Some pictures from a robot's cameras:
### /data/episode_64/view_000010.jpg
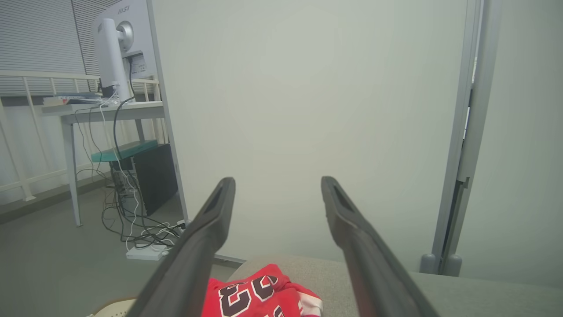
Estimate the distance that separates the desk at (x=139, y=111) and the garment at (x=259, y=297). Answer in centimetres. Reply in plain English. Close to 98.7 cm.
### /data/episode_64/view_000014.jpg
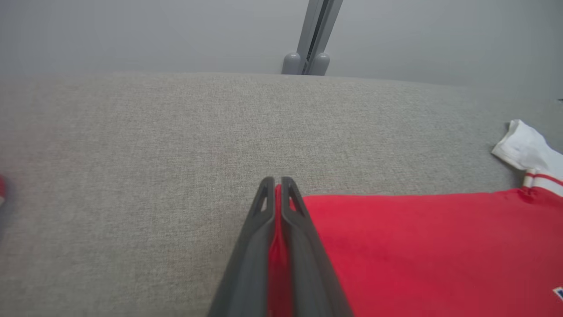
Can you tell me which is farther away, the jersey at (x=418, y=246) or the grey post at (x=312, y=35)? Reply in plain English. The grey post.
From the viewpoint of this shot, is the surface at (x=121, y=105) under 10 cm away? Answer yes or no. no
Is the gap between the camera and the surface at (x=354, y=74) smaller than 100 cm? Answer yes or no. yes
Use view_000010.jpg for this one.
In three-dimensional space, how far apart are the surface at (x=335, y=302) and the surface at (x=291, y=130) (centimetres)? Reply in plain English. My estimate is 49.3 cm.
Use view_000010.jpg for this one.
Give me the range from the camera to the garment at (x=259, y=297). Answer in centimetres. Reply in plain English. About 27.0 cm.
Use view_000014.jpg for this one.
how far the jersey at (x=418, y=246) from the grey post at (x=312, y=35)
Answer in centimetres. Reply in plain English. It comes to 48.5 cm.
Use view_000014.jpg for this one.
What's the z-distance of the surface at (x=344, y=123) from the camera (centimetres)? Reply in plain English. Maybe 21.3 cm.
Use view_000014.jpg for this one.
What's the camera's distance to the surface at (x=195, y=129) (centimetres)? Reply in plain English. It's 17.7 cm away.
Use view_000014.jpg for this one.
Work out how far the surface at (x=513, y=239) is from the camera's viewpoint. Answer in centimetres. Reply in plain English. The depth is 15.8 cm.
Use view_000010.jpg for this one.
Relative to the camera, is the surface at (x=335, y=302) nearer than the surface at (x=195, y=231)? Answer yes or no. no
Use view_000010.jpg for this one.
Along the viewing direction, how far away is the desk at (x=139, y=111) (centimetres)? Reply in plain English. Somewhere near 93.4 cm.
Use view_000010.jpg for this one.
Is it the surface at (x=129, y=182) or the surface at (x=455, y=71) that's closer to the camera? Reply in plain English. Should be the surface at (x=455, y=71).
